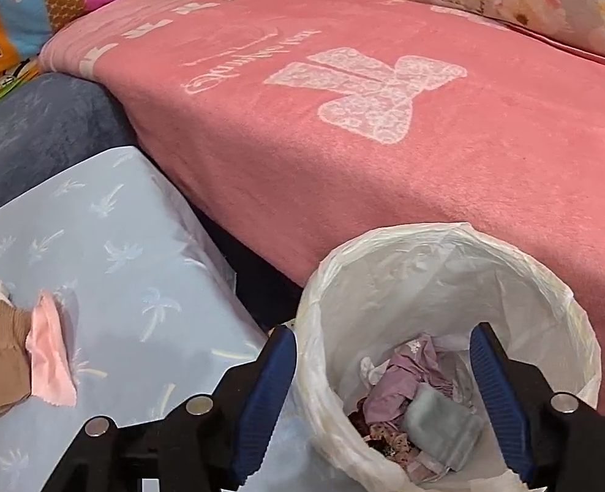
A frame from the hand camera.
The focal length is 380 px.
Prompt: Where along the depth axis is the waste bin located at (571, 323), counting from the camera (centimeters)?
Response: 25.5

Prompt: In terms of distance from the camera, does the pale blue tablecloth located at (130, 261) exceed the surface at (98, 395)? True or false?
Response: True

Prompt: nearer the camera? the pink blanket located at (437, 152) or the surface at (574, 73)
Response: pink blanket located at (437, 152)

Prompt: How much distance separates the camera from the white plastic bag located at (395, 261) (centimeters)?
Response: 34.7

Prompt: Distance from the pink blanket located at (437, 152) to the pale blue tablecloth located at (130, 261) (centimeters)?
Response: 32.8

Prompt: Between the surface at (150, 459) and the surface at (90, 119), which is nearer the lens?
Response: surface at (150, 459)

Prompt: Find the depth of the surface at (428, 454). (in centimeters)
Response: 34.6

Prompt: i need the depth for the surface at (229, 79)
(in centimeters)
Response: 47.4

